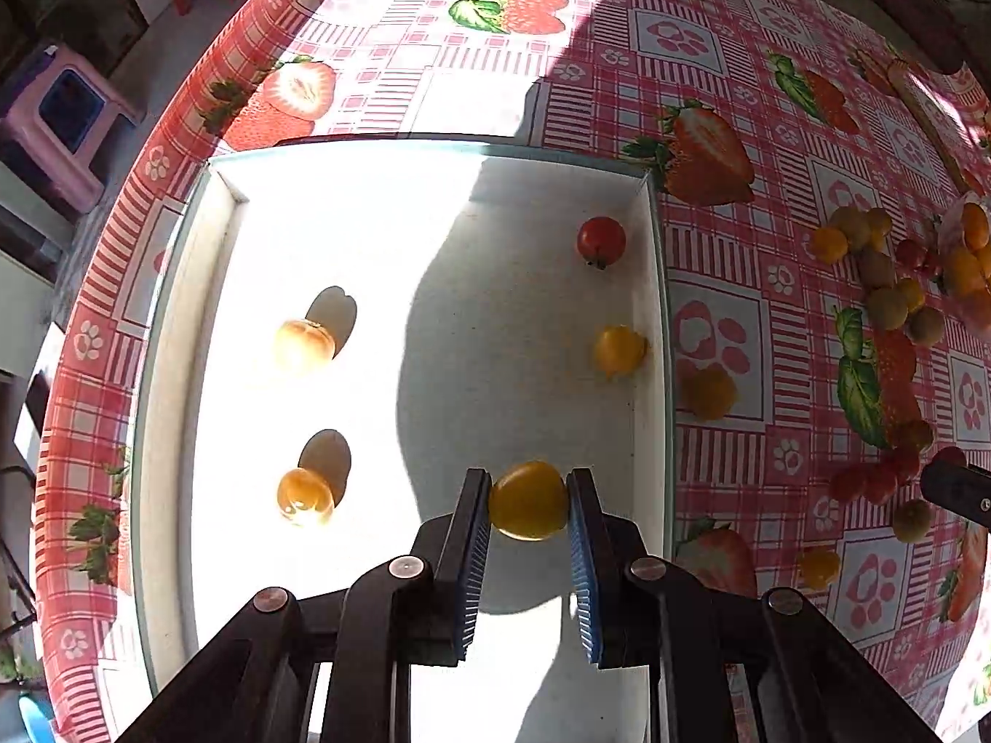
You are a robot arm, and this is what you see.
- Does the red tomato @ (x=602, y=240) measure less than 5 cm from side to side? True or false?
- true
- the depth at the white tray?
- 15.2 cm
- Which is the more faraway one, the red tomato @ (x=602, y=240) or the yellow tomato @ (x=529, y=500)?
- the red tomato
